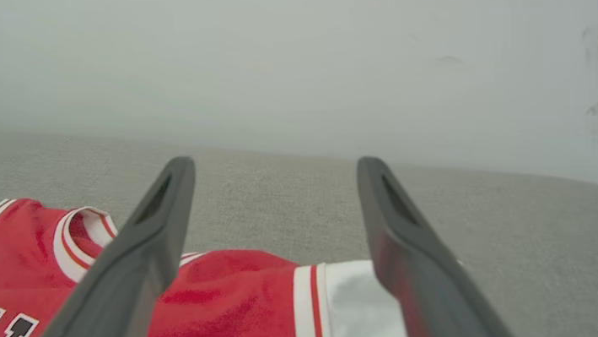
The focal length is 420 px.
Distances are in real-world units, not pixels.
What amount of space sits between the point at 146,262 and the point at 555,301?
0.31 m

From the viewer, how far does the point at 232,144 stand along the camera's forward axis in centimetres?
62.6

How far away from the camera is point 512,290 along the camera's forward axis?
0.30m

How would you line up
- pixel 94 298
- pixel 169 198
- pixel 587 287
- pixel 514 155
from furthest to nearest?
pixel 514 155 → pixel 587 287 → pixel 169 198 → pixel 94 298

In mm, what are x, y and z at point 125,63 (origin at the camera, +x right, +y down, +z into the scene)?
(-251, -151, 570)

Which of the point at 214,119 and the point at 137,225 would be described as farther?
the point at 214,119

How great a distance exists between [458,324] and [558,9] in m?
0.54

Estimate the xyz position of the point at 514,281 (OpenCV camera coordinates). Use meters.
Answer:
(0.155, 0.081, 0.310)

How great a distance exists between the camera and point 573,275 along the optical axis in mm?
320

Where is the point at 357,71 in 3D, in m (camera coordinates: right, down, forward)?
(0.076, -0.130, 0.547)

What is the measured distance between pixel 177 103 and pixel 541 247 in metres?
0.48

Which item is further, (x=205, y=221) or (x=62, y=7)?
(x=62, y=7)

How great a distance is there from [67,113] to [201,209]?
1.355 ft

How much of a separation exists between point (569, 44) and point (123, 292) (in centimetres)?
58.7

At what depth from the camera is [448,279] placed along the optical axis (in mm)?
75

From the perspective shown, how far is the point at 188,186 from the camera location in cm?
9.8

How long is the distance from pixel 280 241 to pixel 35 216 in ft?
0.64

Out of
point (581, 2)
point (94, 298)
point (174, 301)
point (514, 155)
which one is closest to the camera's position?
point (94, 298)

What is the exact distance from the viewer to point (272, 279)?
0.745ft

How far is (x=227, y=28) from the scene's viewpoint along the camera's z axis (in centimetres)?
53.0

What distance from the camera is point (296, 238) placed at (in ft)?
1.08

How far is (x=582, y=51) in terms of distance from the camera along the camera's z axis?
50.7cm
